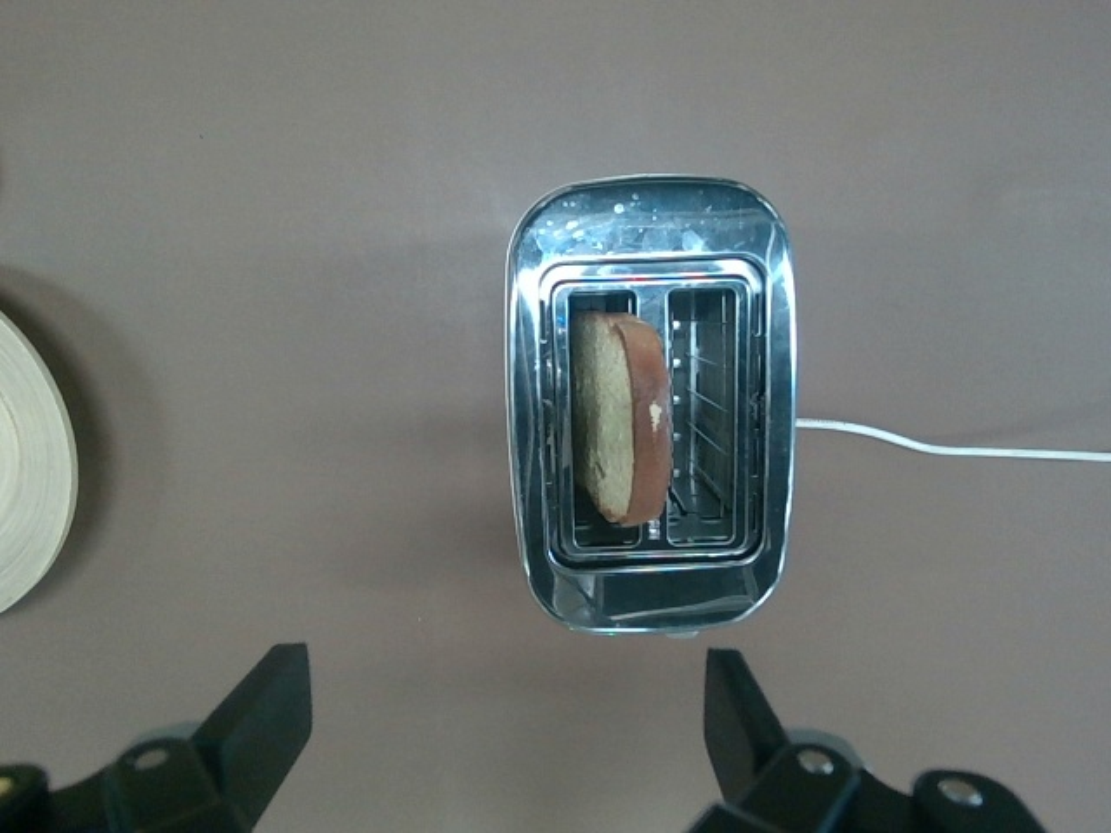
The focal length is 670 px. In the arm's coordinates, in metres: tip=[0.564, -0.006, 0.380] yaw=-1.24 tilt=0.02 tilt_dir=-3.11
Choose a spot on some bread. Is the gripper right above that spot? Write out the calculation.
Bread: at (622, 417)
Where the gripper would land: (538, 480)
Error right in the picture ~ 0.041 m
Error up in the picture ~ 0.038 m
Picture right, in the arm's axes = (cos(yaw), sin(yaw)) = (cos(-1.24), sin(-1.24)) = (0.325, -0.946)
Picture up, in the arm's axes = (-sin(yaw), cos(yaw)) = (0.946, 0.325)
Move = error right * picture right + error up * picture up = 0.041 * (0.325, -0.946) + 0.038 * (0.946, 0.325) = (0.049, -0.026) m
Goal = tip + move = (0.564, -0.006) + (0.049, -0.026) = (0.613, -0.032) m
Distance to move = sqrt(0.049**2 + (-0.026)**2) = 0.055 m
Lined up (within 0.02 m)? 0.055 >= 0.02, so no
